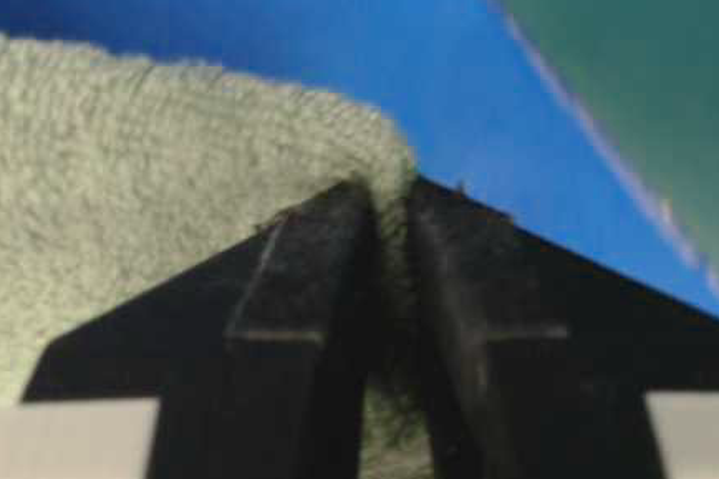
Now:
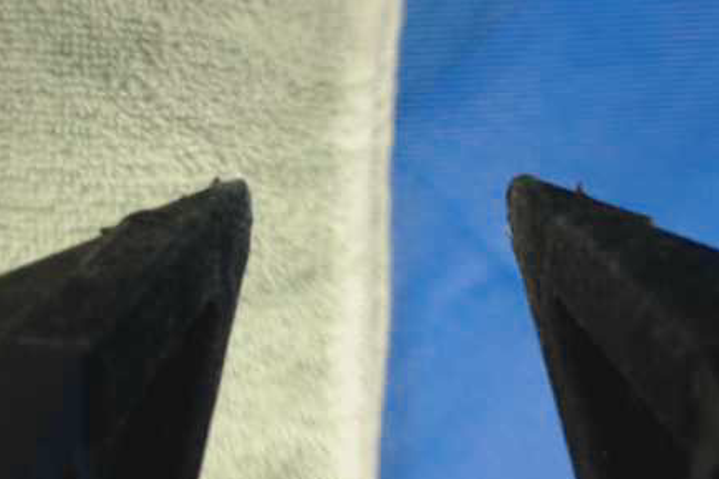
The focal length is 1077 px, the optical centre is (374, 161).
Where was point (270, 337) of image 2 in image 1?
out of view
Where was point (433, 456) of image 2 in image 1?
out of view
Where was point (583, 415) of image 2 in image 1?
on the gripper
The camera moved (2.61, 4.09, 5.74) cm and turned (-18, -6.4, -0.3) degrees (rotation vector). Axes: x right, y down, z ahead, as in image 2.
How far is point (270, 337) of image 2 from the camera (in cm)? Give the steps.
In image 1: out of view, so can't triangulate
Depth ~ 24.1 cm
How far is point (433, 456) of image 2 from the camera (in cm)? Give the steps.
In image 1: out of view, so can't triangulate
Depth ~ 25.6 cm
